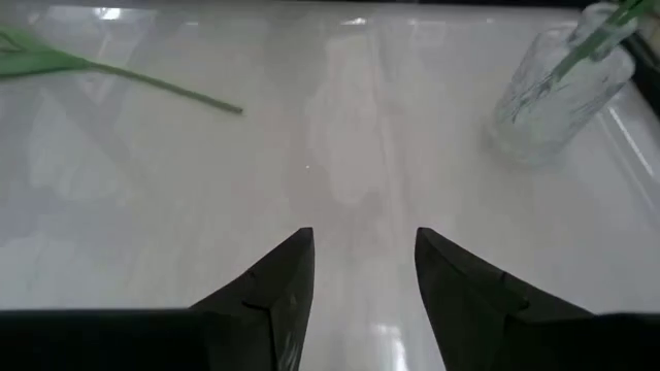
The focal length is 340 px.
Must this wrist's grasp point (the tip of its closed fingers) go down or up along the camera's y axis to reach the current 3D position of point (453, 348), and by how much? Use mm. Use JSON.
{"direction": "down", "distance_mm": 20}

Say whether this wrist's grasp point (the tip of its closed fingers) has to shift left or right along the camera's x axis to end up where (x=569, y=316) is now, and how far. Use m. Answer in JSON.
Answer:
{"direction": "right", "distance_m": 0.029}

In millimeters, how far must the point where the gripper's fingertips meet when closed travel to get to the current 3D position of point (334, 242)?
123

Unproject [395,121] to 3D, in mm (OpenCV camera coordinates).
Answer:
(53, -59, 293)

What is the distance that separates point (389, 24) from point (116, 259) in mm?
344

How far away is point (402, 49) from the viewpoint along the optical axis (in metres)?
0.347

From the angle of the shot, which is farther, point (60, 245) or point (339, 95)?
point (339, 95)

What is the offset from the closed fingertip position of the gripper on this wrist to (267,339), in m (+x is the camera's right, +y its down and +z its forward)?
(-0.022, 0.008, -0.050)

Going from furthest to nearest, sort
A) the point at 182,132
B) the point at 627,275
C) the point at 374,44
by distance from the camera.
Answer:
the point at 374,44, the point at 182,132, the point at 627,275

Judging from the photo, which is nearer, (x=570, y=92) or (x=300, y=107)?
(x=570, y=92)

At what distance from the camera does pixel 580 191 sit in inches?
10.09

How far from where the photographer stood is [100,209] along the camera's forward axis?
9.44 inches

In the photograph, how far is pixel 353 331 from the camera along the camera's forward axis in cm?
19.9

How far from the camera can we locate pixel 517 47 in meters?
0.354

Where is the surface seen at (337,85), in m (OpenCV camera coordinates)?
(0.003, -0.098, 0.316)

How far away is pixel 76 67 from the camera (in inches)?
12.63

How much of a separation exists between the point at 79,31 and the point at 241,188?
281mm

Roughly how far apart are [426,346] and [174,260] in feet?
0.552

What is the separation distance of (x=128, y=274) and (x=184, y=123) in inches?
5.26

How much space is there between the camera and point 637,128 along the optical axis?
11.55 inches

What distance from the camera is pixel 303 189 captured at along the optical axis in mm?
254

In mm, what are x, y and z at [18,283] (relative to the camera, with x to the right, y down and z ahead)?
(-201, 61, 210)

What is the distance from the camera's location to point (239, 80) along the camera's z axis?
31.7 centimetres

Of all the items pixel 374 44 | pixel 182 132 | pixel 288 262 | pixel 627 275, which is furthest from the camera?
pixel 374 44

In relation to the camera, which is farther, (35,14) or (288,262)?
(35,14)

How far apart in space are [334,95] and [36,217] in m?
0.249

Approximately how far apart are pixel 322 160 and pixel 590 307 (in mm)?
206
